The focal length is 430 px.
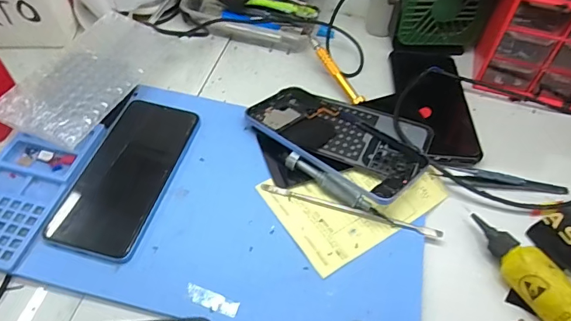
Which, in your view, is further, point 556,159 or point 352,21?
point 352,21

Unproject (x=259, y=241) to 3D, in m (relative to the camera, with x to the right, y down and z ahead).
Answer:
(-0.022, 0.068, 0.366)

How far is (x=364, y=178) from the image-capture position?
1.316ft

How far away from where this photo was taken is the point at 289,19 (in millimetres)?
547

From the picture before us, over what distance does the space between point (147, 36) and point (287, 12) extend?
0.17 m

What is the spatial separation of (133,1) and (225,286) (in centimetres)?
36.2

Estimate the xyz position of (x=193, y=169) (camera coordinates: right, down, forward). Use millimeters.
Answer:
(-87, 8, 410)

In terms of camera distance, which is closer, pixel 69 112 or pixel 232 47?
pixel 69 112

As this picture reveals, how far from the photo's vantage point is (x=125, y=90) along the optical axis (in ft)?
1.36

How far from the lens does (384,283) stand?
13.60 inches

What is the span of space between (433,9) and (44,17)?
1.432ft

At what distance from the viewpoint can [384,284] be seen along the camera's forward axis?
0.34 m

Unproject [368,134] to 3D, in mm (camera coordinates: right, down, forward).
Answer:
(82, -26, 427)

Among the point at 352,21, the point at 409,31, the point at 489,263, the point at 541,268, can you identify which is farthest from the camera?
the point at 352,21

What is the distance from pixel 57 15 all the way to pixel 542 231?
54.9 cm

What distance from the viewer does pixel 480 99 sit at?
0.49 m

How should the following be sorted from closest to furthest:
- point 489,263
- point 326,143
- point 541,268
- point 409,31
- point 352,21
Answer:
point 541,268 < point 489,263 < point 326,143 < point 409,31 < point 352,21

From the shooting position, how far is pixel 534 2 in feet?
1.36

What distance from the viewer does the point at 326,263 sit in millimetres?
353

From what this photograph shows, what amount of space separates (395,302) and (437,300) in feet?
0.13

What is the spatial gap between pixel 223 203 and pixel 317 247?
0.302 ft

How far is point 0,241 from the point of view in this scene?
1.146ft

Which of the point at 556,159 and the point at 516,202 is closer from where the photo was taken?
the point at 516,202
